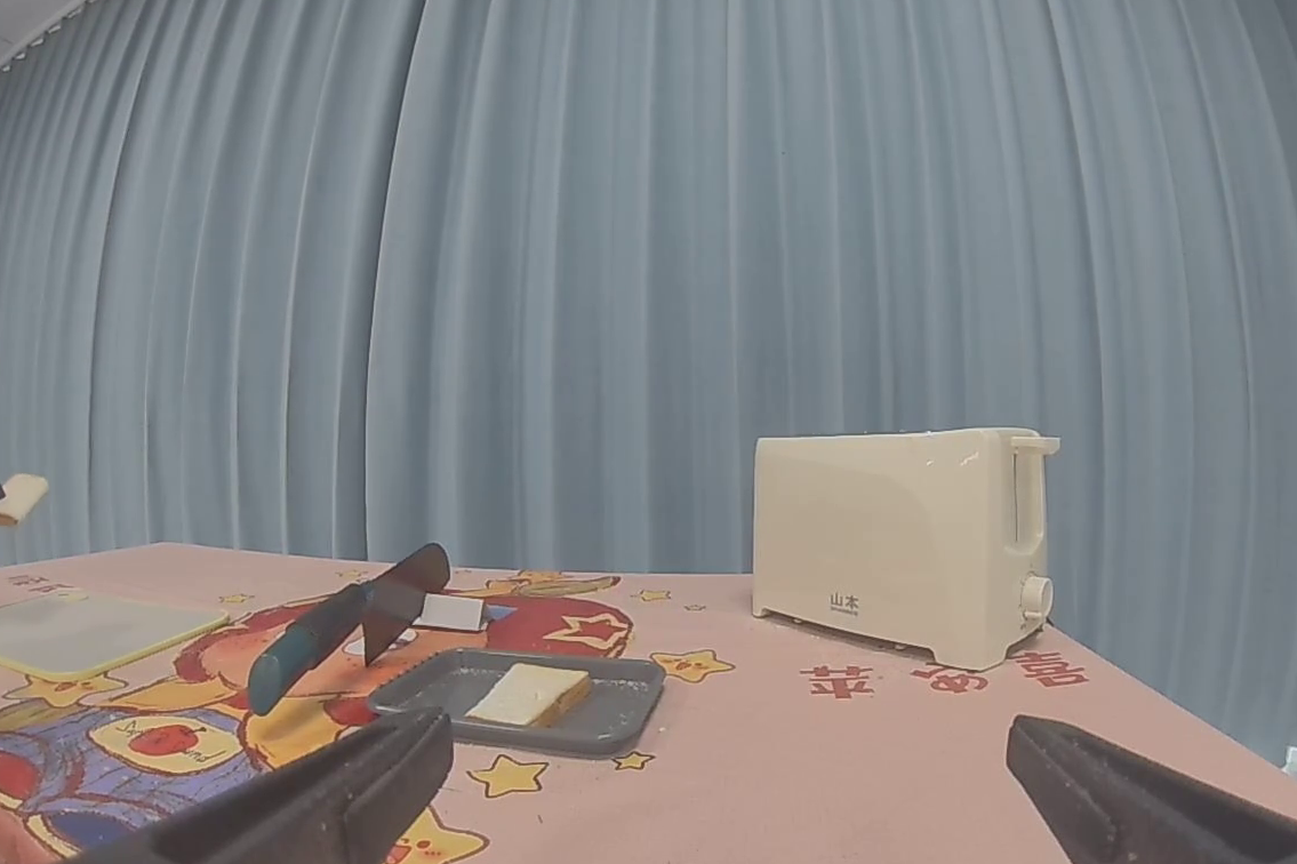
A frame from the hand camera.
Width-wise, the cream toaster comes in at 14.9 cm.
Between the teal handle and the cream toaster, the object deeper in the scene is the cream toaster.
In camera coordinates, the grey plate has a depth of 30.6 cm.
